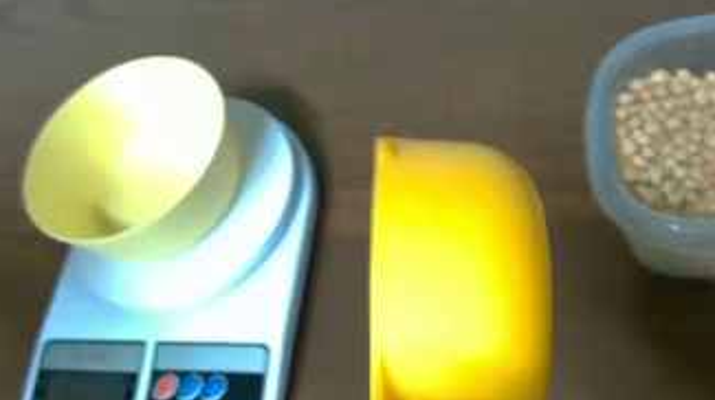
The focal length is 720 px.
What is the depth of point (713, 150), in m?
0.314
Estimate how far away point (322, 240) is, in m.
0.412
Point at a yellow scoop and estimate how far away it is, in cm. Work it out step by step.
Location: (460, 247)
Edges: (370, 313), (548, 313)
Apparent size = 548 − 370 = 178 px
Actual size ≈ 2.8 cm
Depth = focal length × actual size ÷ apparent size = 720 × 2.8 ÷ 178 = 11.3 cm
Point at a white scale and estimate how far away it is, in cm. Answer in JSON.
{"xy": [161, 354], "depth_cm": 37.9}
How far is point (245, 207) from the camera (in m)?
0.389
